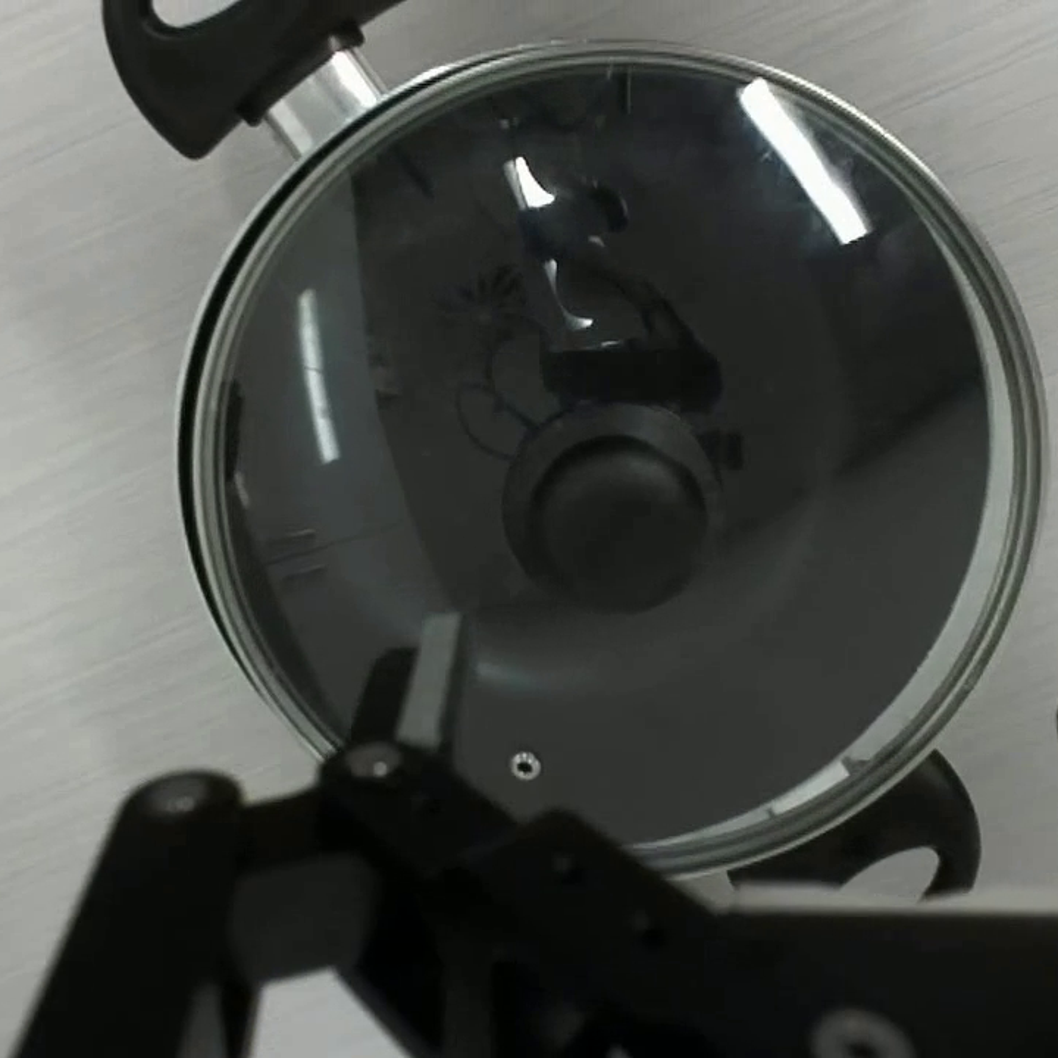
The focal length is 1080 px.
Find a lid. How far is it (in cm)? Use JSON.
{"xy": [534, 487], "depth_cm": 27.3}
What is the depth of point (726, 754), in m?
0.369
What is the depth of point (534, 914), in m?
0.087
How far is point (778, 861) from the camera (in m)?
0.357
